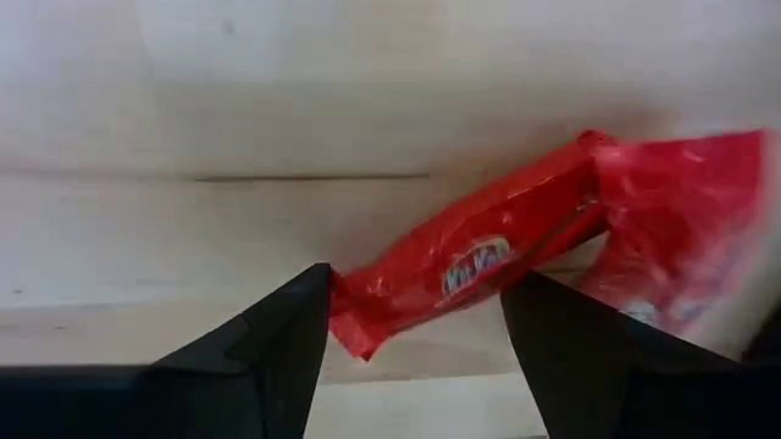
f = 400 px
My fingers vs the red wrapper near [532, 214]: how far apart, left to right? 23 millimetres to the right.
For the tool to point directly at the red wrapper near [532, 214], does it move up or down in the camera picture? Up.
